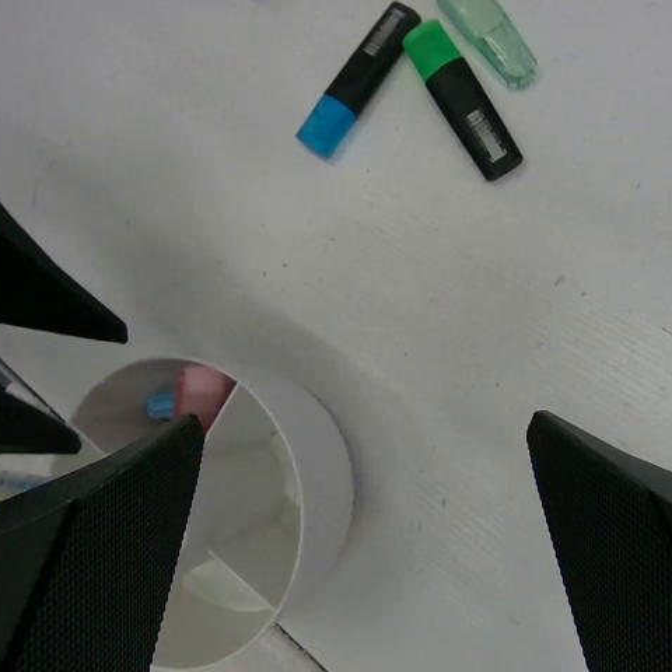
Before I do anything, I need to know how wide the green cap at column 430, row 45 is. Measure in centimeters. Number only.
Answer:
2.6
What's the camera depth reading for the green cap at column 430, row 45? Measure in centimeters. Number only.
Answer:
32.7
